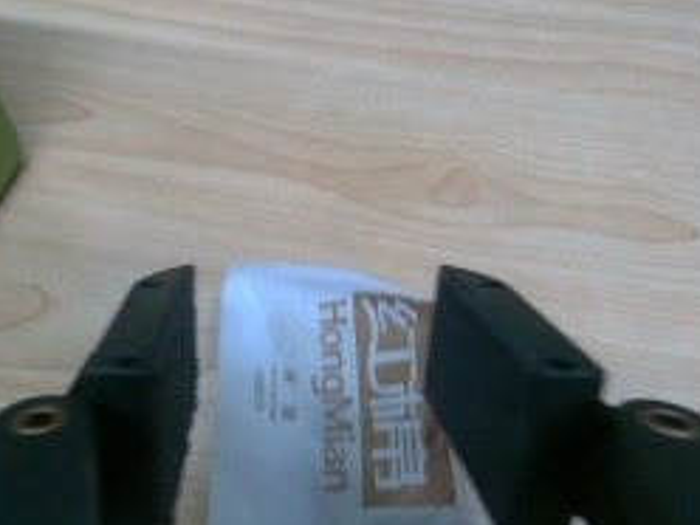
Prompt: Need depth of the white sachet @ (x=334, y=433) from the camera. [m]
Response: roughly 0.116 m

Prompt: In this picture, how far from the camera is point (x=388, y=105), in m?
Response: roughly 0.184 m

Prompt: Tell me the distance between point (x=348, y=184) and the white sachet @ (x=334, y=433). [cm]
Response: roughly 7.1 cm

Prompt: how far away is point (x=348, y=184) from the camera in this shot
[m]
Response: roughly 0.164 m

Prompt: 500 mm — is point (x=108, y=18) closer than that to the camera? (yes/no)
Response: yes

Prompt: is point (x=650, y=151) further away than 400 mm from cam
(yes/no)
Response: no

